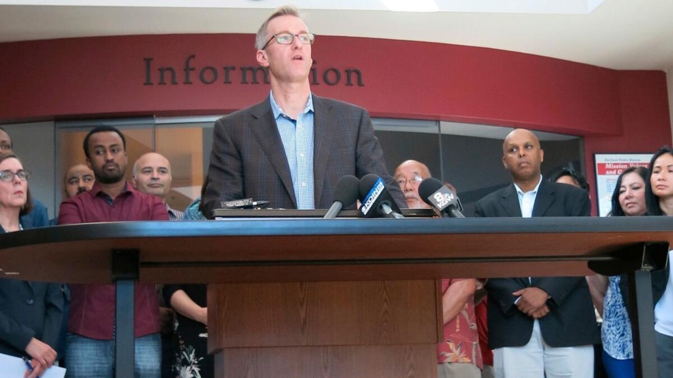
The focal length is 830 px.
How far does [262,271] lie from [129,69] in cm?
566

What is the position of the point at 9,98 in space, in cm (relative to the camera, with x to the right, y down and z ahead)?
(-279, -77, 712)

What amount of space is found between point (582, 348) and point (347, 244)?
2409 millimetres

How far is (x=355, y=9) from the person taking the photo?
6.74 m

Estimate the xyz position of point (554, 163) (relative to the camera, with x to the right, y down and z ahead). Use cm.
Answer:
(217, -25, 832)

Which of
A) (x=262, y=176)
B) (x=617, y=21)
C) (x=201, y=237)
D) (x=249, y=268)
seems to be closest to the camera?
(x=201, y=237)

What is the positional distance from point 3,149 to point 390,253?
3217 millimetres

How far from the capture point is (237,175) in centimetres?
252

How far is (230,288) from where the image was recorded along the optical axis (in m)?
2.06

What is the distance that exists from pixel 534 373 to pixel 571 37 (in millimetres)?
4624

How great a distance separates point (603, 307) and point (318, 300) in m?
2.49

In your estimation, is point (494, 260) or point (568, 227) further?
point (494, 260)

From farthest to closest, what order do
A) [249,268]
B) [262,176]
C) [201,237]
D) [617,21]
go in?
[617,21], [262,176], [249,268], [201,237]

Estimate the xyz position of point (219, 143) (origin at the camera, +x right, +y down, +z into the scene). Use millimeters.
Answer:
(-365, -141, 2594)

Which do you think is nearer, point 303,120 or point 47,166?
point 303,120

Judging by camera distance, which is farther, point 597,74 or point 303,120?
point 597,74

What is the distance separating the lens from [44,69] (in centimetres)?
717

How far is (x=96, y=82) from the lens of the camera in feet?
23.4

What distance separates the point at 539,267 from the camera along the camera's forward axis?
211 centimetres

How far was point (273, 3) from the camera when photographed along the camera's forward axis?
21.5 ft

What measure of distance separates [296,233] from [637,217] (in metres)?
0.67

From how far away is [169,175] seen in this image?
15.7ft

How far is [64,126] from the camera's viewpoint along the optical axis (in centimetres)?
723
